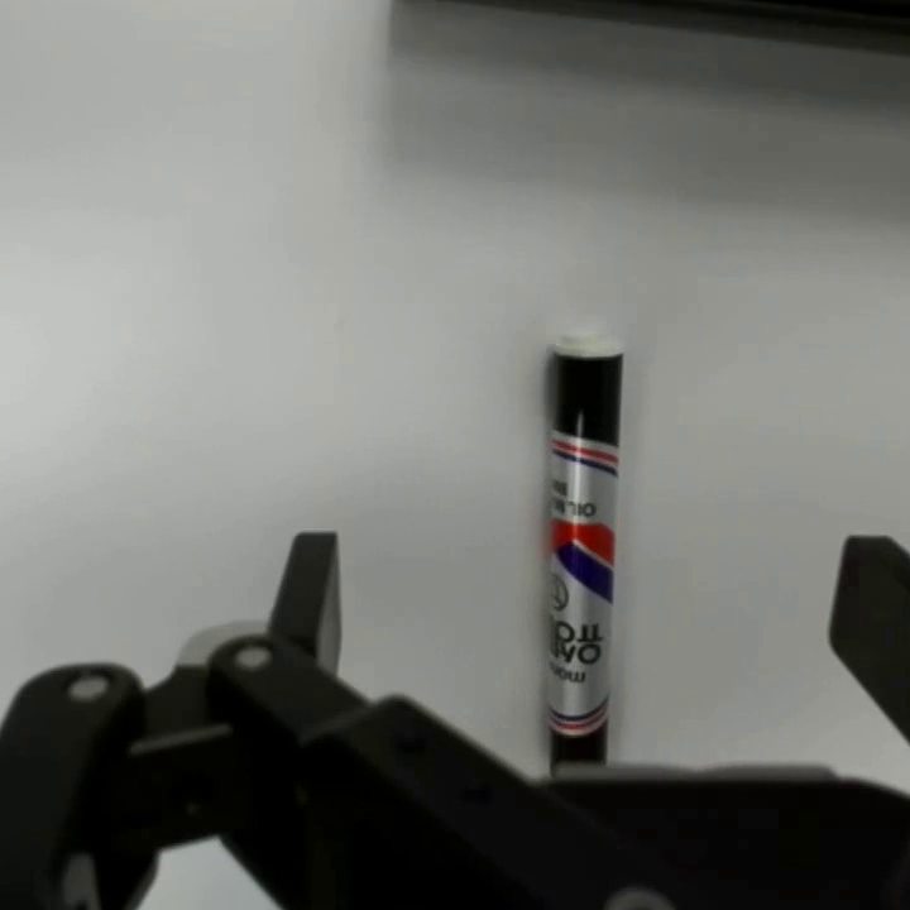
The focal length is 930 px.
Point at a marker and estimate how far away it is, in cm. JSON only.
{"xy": [592, 351], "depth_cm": 21.4}
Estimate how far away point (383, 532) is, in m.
0.236
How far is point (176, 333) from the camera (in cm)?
22.0
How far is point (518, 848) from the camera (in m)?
0.076
